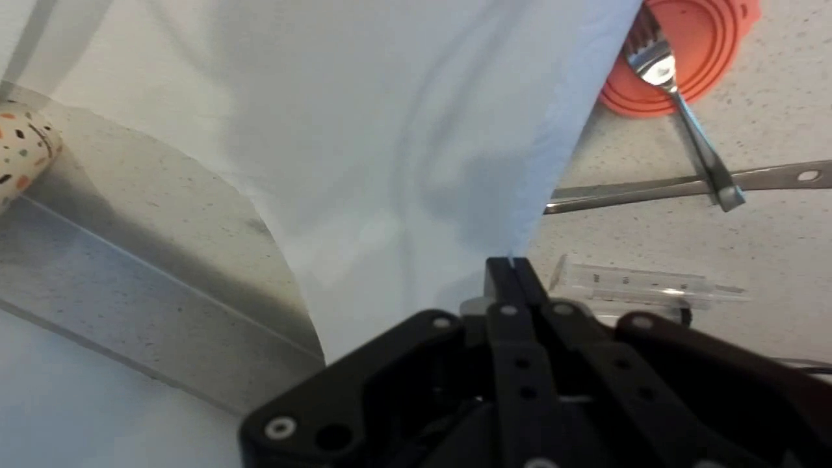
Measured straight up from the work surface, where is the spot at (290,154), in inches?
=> 0.9 inches
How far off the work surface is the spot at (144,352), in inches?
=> 2.4 inches
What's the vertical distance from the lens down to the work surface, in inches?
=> 13.0 inches
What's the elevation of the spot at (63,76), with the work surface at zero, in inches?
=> 0.0 inches
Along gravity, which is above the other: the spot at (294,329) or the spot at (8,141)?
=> the spot at (8,141)
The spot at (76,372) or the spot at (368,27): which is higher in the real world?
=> the spot at (76,372)
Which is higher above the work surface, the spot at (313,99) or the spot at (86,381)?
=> the spot at (86,381)
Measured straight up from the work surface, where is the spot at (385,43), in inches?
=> 0.9 inches
